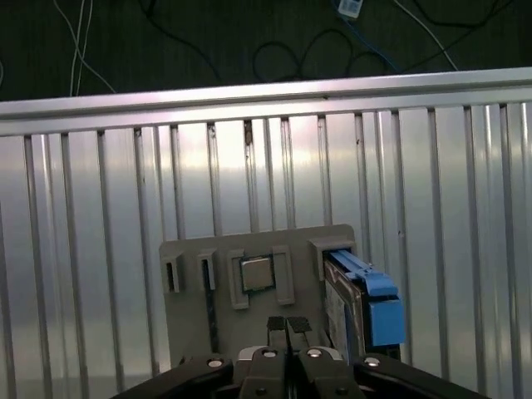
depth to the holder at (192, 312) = 0.350 meters
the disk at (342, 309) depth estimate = 0.249 meters
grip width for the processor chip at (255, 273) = 0.031 meters
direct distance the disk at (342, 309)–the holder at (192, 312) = 0.173 meters
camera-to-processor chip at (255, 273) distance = 0.339 meters
